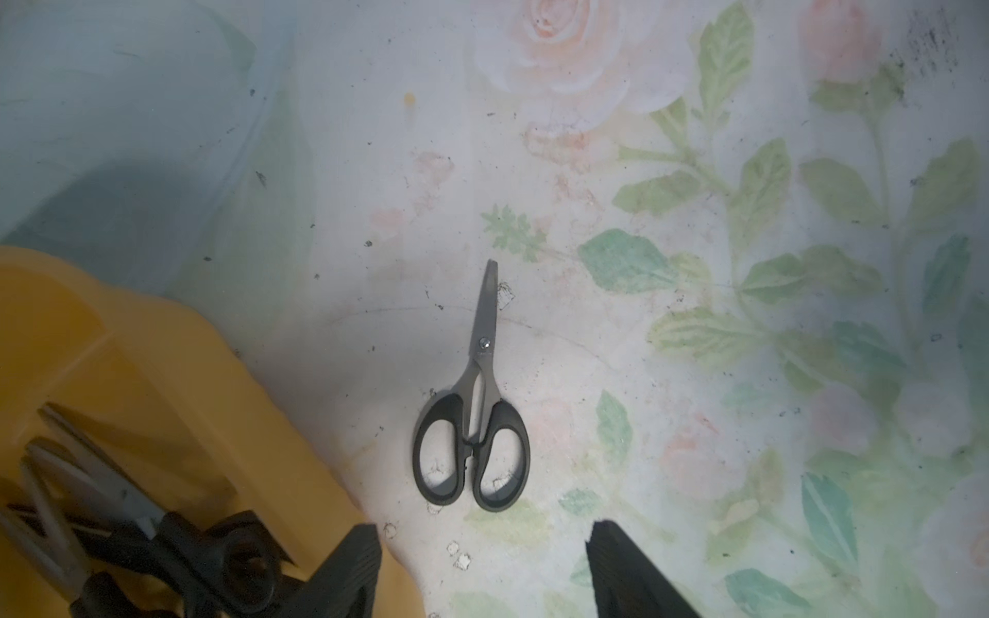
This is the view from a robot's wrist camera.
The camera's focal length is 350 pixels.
Operator: Say how far the tool tip is from the shorter scissors at 499,417.
Robot: 8.2 cm
